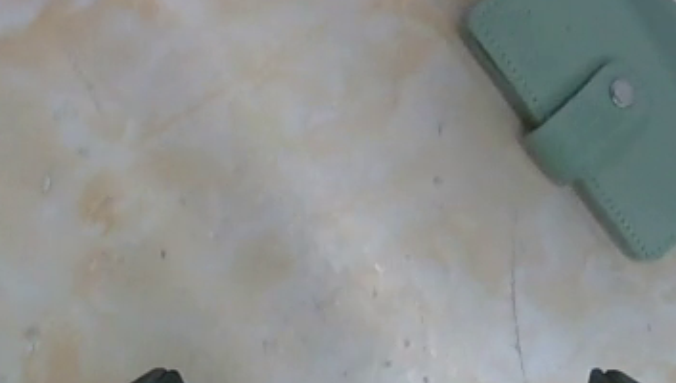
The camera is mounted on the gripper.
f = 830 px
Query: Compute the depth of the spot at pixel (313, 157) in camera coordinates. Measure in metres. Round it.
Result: Roughly 0.26 meters
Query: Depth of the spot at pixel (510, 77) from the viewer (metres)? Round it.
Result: Roughly 0.27 meters
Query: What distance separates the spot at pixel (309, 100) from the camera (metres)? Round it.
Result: Roughly 0.26 meters
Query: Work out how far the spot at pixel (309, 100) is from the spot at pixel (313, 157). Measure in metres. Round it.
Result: Roughly 0.02 meters
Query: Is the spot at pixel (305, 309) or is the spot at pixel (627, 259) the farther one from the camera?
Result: The spot at pixel (627, 259)
